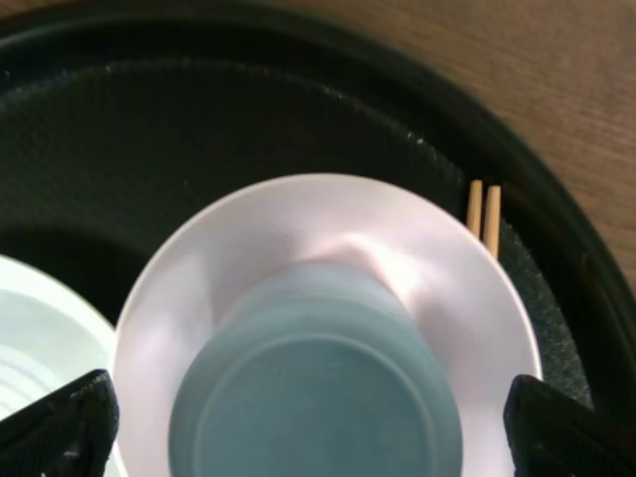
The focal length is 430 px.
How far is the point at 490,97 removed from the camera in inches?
7.10

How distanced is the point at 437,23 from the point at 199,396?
0.176 meters

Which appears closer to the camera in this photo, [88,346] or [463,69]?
[88,346]

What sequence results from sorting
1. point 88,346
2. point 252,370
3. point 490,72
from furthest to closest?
point 490,72 → point 88,346 → point 252,370

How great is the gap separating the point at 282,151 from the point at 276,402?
0.377 feet

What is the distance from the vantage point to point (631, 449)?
6.4cm

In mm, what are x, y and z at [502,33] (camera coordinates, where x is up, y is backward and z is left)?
(87, -183, -78)

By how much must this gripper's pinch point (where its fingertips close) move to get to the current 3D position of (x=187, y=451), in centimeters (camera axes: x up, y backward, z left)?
(-0.5, 1.6, 2.1)

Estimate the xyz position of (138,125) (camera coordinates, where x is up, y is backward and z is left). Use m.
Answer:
(0.046, -0.173, 0.073)

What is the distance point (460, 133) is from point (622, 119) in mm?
76

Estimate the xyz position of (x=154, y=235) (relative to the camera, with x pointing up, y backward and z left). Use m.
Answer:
(0.001, -0.169, 0.065)

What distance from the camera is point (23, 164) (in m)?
0.171

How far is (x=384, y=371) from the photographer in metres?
0.077

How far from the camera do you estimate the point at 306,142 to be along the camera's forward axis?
0.172 m

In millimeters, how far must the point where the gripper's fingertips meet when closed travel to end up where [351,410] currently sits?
21

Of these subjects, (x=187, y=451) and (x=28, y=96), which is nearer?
(x=187, y=451)

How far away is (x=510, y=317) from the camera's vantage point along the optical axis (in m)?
0.122

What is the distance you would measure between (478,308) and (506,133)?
69mm

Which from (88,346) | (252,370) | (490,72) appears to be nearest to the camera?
(252,370)

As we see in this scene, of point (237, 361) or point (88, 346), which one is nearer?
point (237, 361)

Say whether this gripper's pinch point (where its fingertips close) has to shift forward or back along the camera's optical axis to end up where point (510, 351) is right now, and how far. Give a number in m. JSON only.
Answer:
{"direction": "forward", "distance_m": 0.027}

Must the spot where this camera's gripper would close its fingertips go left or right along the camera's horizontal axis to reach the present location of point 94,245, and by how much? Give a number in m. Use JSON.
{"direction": "left", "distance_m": 0.086}

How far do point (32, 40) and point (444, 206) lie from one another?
174 millimetres

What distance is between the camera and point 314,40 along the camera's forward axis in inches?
6.34

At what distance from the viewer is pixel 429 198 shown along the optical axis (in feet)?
0.549

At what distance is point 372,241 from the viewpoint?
13.8cm
